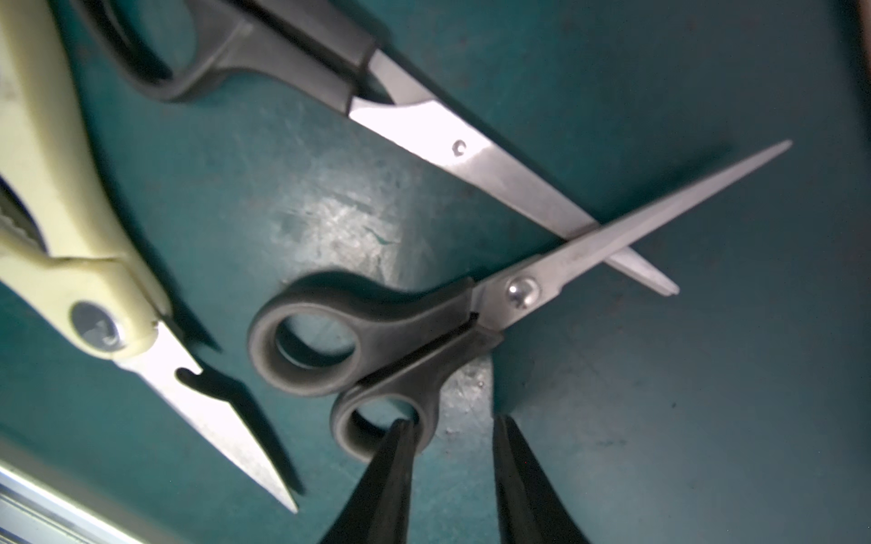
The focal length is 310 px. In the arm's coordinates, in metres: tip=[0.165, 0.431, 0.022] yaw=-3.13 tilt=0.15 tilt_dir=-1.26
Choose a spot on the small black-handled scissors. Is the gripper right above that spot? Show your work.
Small black-handled scissors: pixel (378, 338)
Going straight down, the gripper lands at: (443, 419)
Error right in the picture: about -0.018 m
Error up in the picture: about 0.033 m
Picture right, in the arm's axes = (cos(yaw), sin(yaw)) = (cos(-3.13), sin(-3.13)) = (-1.000, -0.012)
Picture up, in the arm's axes = (-sin(yaw), cos(yaw)) = (0.012, -1.000)
Move = error right * picture right + error up * picture up = -0.018 * (-1.000, -0.012) + 0.033 * (0.012, -1.000) = (0.018, -0.033) m
Goal = tip + move = (0.165, 0.431) + (0.018, -0.033) = (0.183, 0.398) m
Distance to move = sqrt(0.018^2 + (-0.033)^2) = 0.038 m
Lined up (within 0.02 m)? 0.038 >= 0.02, so no
